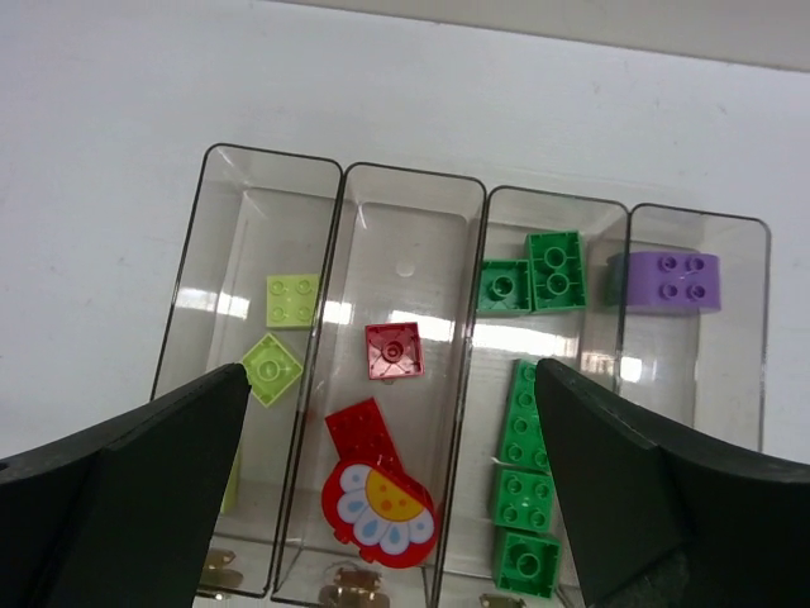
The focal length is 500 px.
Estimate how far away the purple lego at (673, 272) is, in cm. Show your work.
True size ≈ 3.3 cm
Endpoints: (673, 252), (673, 310)
Apparent size = 310 - 252 = 58 px
Depth = focal length * true size / apparent size = 500 * 3.3 / 58 = 28.4 cm
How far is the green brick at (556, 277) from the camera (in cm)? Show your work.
True size ≈ 4.7 cm
Endpoints: (552, 233), (560, 309)
Apparent size = sqrt((560 - 552)^2 + (309 - 233)^2) = 76 px
Depth = focal length * true size / apparent size = 500 * 4.7 / 76 = 30.9 cm
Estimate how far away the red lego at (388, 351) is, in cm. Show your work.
True size ≈ 3.3 cm
Endpoints: (368, 353), (421, 348)
Apparent size = sqrt((421 - 368)^2 + (353 - 348)^2) = 53 px
Depth = focal length * true size / apparent size = 500 * 3.3 / 53 = 31.1 cm
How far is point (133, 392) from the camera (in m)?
0.31
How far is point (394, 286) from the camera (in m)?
0.32
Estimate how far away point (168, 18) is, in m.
0.35
